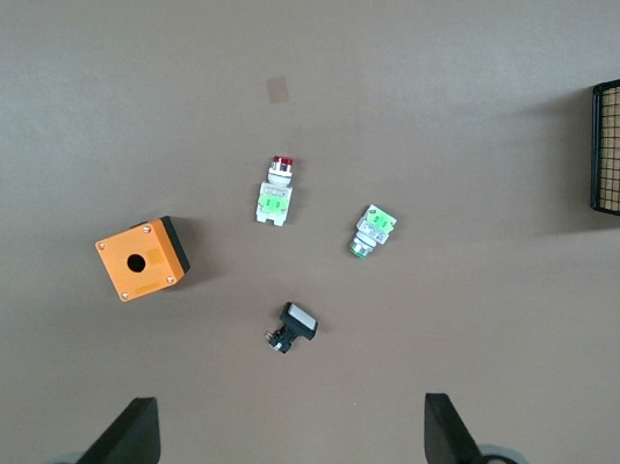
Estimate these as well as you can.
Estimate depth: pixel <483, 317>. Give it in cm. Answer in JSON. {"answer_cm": 60.0}
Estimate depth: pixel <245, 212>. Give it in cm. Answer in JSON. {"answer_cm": 57.6}
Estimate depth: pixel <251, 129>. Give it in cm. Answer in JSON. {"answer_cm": 55.6}
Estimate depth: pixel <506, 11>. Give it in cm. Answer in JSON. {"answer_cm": 52.8}
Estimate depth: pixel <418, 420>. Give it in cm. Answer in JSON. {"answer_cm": 63.0}
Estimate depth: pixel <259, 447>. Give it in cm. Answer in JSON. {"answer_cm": 64.0}
